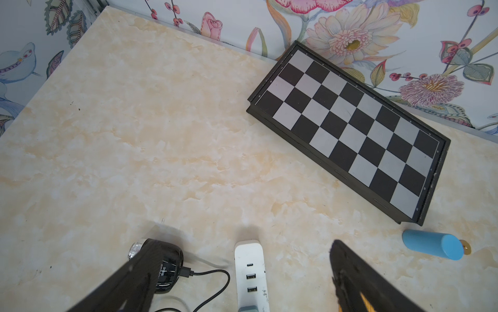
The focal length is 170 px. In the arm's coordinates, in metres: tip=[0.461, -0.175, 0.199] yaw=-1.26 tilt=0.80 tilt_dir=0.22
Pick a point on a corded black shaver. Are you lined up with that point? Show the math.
Corded black shaver: at (169, 259)
Spot straight below the gripper: (236, 228)
Offset right in the image: about -0.088 m
Offset up in the image: about -0.033 m
Image right, in the arm's axes = (cos(yaw), sin(yaw)) = (cos(-1.26), sin(-1.26)) = (0.306, -0.952)
Image up, in the arm's axes = (-sin(yaw), cos(yaw)) = (0.952, 0.306)
Move = offset right * image right + offset up * image up = -0.088 * (0.306, -0.952) + (-0.033) * (0.952, 0.306) = (-0.058, 0.074) m
Target = tip + move = (0.461, -0.175) + (-0.058, 0.074) = (0.403, -0.101) m
Length of the move = sqrt((-0.058)^2 + 0.074^2) = 0.094 m
Lined up (within 0.02 m)? 0.094 >= 0.02, so no
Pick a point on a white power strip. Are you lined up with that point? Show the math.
White power strip: at (249, 270)
Spot straight below the gripper: (236, 228)
Offset right in the image: about 0.017 m
Offset up in the image: about -0.048 m
Image right, in the arm's axes = (cos(yaw), sin(yaw)) = (cos(-1.26), sin(-1.26)) = (0.306, -0.952)
Image up, in the arm's axes = (-sin(yaw), cos(yaw)) = (0.952, 0.306)
Move = offset right * image right + offset up * image up = 0.017 * (0.306, -0.952) + (-0.048) * (0.952, 0.306) = (-0.040, -0.031) m
Target = tip + move = (0.461, -0.175) + (-0.040, -0.031) = (0.421, -0.206) m
Length of the move = sqrt((-0.040)^2 + (-0.031)^2) = 0.051 m
Lined up (within 0.02 m)? 0.051 >= 0.02, so no
